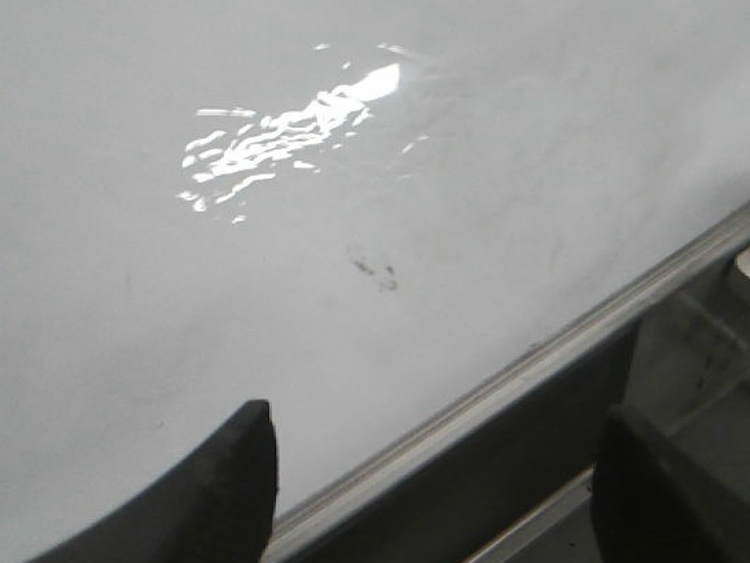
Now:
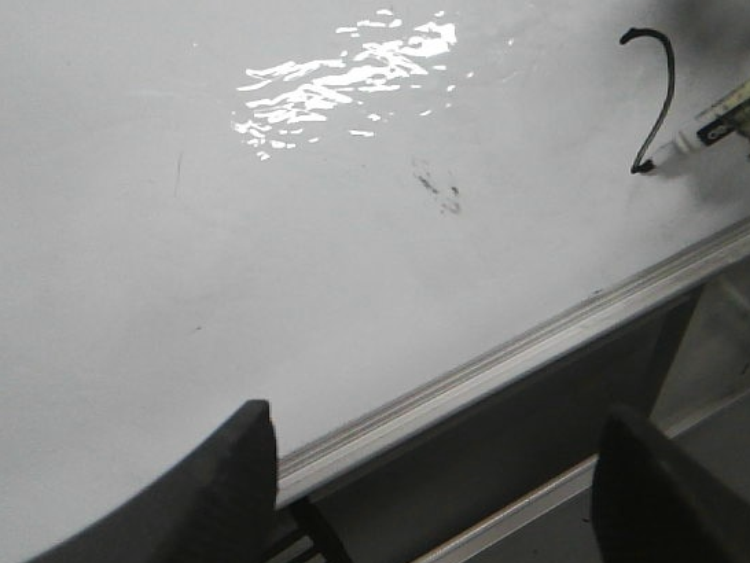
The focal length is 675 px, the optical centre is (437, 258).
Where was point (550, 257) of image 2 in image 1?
[485, 318]
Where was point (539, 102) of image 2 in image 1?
[459, 181]
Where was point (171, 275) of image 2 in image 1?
[129, 381]
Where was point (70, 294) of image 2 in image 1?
[35, 411]
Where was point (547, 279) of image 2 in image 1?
[485, 339]
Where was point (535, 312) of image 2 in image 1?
[477, 370]
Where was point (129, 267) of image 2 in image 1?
[89, 379]
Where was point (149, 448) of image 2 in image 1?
hidden
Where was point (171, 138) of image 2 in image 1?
[118, 256]
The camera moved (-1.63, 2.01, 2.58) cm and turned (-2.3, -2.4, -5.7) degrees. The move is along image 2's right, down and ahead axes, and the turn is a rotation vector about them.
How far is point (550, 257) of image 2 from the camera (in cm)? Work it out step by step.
Same point in image 1: (485, 318)
Lens distortion: small
Without the rotation = (485, 318) rotated by (2.3, 2.4, 5.7) degrees = (508, 297)
Parallax in x = 508 - 550 = -42 px
Pixels from centre = 508 - 437 = 71 px
Depth = (focal length × move right - pixels from centre × move ahead) / parallax = (675 × (-1.63) - 71 × 2.58) / (-42) = (-1100.25 - 183.18) / (-42) = -1283.43 / (-42) = 30.6 cm
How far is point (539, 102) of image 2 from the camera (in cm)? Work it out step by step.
Same point in image 1: (459, 181)
Lens distortion: small
Without the rotation = (459, 181) rotated by (2.3, 2.4, 5.7) degrees = (496, 157)
Parallax in y = 157 - 102 = 55 px
Pixels from centre = 157 - 258 = -101 px
Depth = (focal length × move down - pixels from centre × move ahead) / parallax = (675 × 2.01 - (-101) × 2.58) / 55 = (1356.75 - (-260.58)) / 55 = 1617.33 / 55 = 29.4 cm
